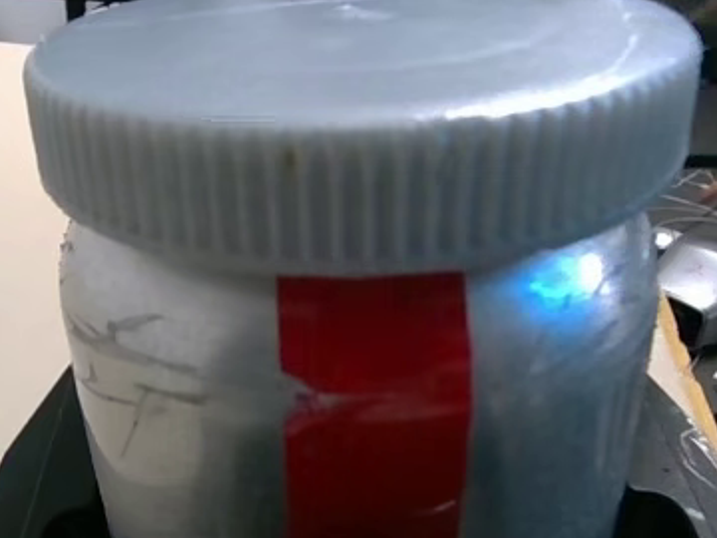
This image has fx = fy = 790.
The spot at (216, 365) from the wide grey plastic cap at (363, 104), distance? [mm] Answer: 24
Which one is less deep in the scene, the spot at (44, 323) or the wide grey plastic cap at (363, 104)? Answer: wide grey plastic cap at (363, 104)
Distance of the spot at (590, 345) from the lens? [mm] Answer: 68
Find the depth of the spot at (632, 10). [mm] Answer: 77
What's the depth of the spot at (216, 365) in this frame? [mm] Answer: 64
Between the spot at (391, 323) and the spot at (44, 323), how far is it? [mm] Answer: 334
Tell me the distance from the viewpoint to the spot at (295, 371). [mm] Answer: 62
